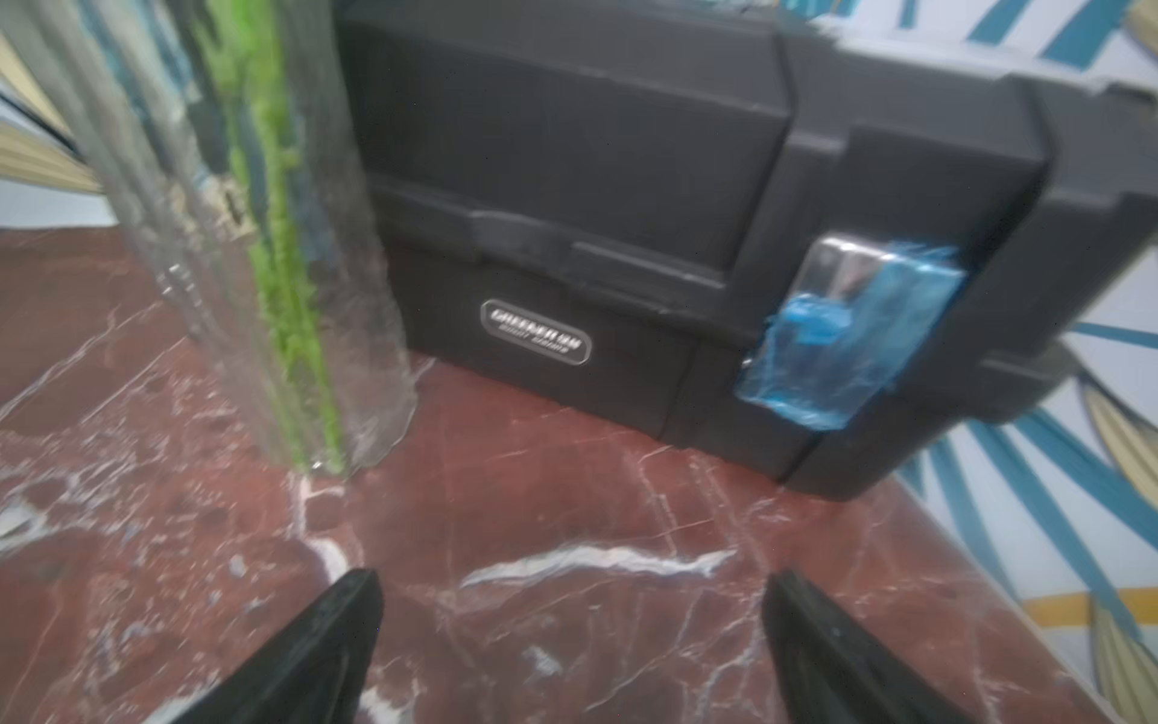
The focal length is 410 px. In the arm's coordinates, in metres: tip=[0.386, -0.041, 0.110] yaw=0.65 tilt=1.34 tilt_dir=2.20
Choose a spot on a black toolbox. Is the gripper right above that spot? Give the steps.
Black toolbox: at (617, 159)
Going straight down, the gripper lands at: (546, 700)
Gap right in the picture ≈ 0.010 m
Gap up in the picture ≈ 0.116 m
Picture right, in the arm's axes = (cos(yaw), sin(yaw)) = (cos(0.65), sin(0.65)) = (0.796, 0.605)
Picture up, in the arm's axes = (-sin(yaw), cos(yaw)) = (-0.605, 0.796)
Move = gap right × picture right + gap up × picture up = 0.010 × (0.796, 0.605) + 0.116 × (-0.605, 0.796) = (-0.062, 0.098) m
New position = tip + move = (0.386, -0.041) + (-0.062, 0.098) = (0.324, 0.057) m
Distance to move = √((-0.062)² + 0.098²) = 0.116 m
Lined up (within 0.02 m)? 0.116 ≥ 0.02, so no
